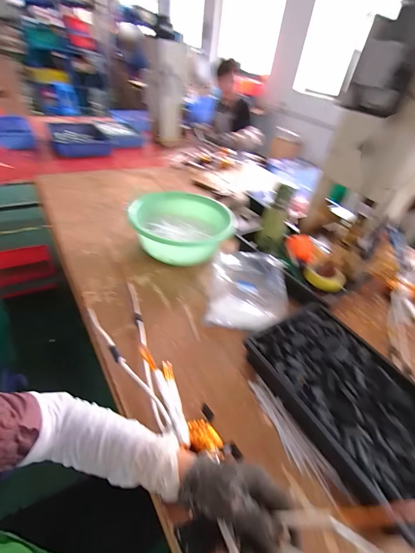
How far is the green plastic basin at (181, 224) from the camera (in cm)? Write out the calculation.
Opposite edges: (128, 220), (236, 220)
Real size: about 33.7 cm
Size in pixels = 236 - 128 = 108 px
Focal length: about 260 px
Depth = focal length * real size / size in pixels = 260 * 33.7 / 108 = 81.1 cm
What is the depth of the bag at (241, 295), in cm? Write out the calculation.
Opposite edges: (208, 292), (287, 292)
Real size: about 20.7 cm
Size in pixels = 287 - 208 = 79 px
Depth = focal length * real size / size in pixels = 260 * 20.7 / 79 = 68.1 cm
